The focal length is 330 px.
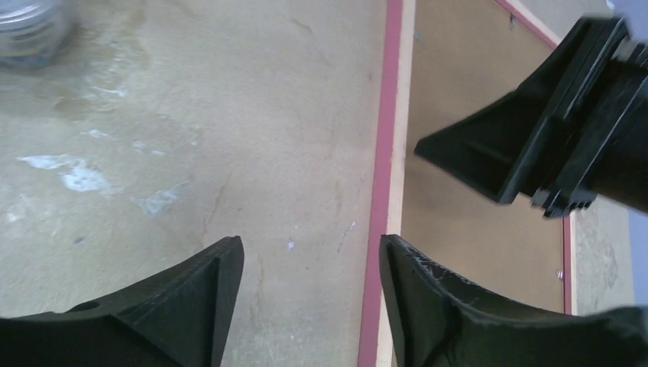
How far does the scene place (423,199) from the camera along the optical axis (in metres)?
0.29

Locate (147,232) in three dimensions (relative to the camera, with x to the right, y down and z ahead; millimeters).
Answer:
(-100, 25, 179)

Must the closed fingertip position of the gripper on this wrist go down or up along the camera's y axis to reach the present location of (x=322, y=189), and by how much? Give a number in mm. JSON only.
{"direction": "up", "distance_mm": 23}

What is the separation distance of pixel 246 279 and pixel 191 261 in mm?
104

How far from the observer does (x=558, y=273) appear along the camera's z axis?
434 mm

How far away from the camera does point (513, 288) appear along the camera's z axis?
373 mm

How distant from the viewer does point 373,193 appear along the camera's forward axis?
26.9cm

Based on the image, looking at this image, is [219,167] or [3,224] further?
[219,167]

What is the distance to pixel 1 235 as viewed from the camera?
0.485 feet

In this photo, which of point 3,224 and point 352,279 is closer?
point 3,224

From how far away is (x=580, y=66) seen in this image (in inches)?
6.12

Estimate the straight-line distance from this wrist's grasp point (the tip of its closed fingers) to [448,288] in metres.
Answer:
0.07

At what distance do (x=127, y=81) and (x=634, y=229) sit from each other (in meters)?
0.82

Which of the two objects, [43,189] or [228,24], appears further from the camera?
[228,24]

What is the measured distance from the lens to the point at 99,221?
0.551 feet

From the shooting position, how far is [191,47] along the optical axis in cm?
20.1

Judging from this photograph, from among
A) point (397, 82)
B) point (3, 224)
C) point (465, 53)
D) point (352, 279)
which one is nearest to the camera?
point (3, 224)

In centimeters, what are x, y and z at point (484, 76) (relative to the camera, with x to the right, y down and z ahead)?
(17.6, -12.5, 37.0)

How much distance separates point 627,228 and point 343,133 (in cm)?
65.1

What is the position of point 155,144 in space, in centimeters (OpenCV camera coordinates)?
(-9.9, -2.4, 18.5)

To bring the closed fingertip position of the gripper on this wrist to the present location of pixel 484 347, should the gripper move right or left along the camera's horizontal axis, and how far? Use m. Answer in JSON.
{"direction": "right", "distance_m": 0.033}

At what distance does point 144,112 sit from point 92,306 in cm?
13.9

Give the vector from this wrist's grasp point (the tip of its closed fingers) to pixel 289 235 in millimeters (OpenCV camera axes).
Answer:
(-20, 9, 78)

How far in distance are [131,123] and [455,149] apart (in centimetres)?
19.6

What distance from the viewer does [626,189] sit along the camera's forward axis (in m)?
0.17

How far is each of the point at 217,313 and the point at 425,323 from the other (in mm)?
69

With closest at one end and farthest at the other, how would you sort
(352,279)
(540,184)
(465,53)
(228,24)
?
(540,184) < (228,24) < (352,279) < (465,53)
